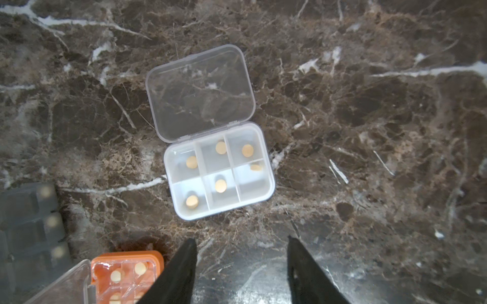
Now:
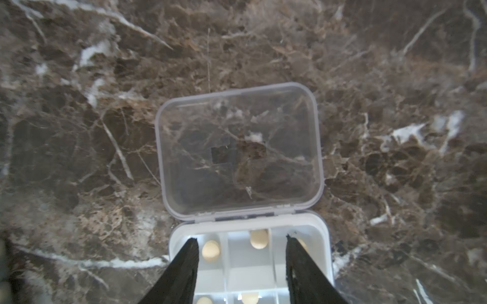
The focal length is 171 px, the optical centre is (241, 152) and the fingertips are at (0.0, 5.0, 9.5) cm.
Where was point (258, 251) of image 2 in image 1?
[222, 155]
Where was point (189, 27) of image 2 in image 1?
[160, 24]
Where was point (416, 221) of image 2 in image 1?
[323, 121]
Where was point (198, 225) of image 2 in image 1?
[180, 143]
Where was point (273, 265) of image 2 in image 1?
[232, 164]
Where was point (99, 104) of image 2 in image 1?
[108, 83]
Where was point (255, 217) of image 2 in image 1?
[216, 132]
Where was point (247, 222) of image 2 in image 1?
[211, 135]
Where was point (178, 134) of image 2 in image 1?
[161, 93]
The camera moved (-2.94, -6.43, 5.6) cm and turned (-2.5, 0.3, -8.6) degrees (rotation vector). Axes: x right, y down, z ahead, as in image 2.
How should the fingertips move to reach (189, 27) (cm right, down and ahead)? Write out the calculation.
In image 1: (160, 24)
Lens distortion: small, but non-square pixels can throw off triangulation
Depth ≈ 11.6 cm
Right of the camera ≈ -3.5 cm
Down from the camera ≈ -7.9 cm
Offset = (right, down, depth) − fingertips = (-3.5, -7.9, 11.6) − (0.0, 5.0, 9.5) = (-3.5, -12.9, 2.1) cm
Between the fingers? no
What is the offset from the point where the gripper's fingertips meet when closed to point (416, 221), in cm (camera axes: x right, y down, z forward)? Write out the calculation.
In image 1: (323, 121)
Lens distortion: small, but non-square pixels can throw off triangulation
Depth ≈ 10.9 cm
Right of the camera ≈ 11.2 cm
Down from the camera ≈ 4.1 cm
Offset = (right, down, depth) − fingertips = (11.2, 4.1, 10.9) − (0.0, 5.0, 9.5) = (11.2, -0.9, 1.4) cm
Between the fingers? no
